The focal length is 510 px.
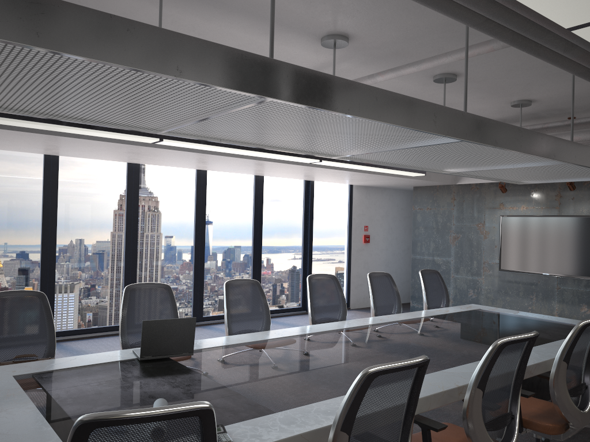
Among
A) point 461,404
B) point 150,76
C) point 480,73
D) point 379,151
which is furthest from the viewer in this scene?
point 480,73

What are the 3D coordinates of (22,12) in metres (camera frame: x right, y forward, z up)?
(-0.95, 1.79, 0.73)

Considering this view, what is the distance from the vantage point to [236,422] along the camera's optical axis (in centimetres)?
242

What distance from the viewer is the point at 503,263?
866 centimetres

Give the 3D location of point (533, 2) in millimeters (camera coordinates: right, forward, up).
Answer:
(797, 1705, 729)

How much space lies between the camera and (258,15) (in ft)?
13.4

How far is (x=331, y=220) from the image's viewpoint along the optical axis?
10.2m

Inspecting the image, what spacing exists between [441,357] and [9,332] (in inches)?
120

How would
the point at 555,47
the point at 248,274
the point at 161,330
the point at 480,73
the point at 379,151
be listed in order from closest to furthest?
the point at 555,47, the point at 161,330, the point at 379,151, the point at 480,73, the point at 248,274

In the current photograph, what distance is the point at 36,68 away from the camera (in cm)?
214

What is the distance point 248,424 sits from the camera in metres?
2.38

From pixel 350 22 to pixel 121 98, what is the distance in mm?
2256

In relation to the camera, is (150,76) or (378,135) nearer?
(150,76)

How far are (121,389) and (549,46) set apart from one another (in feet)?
10.5

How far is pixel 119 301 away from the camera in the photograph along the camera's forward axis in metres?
7.62

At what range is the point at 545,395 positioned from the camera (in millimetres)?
5053

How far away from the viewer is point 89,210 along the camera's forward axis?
24.1 feet

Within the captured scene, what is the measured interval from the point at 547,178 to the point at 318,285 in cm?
296

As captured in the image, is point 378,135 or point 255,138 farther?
point 255,138

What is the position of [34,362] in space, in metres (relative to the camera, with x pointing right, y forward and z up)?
(-1.69, 3.32, -0.92)

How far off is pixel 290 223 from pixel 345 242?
1.45m

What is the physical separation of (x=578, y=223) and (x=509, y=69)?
3595 millimetres

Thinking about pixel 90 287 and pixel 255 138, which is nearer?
pixel 255 138
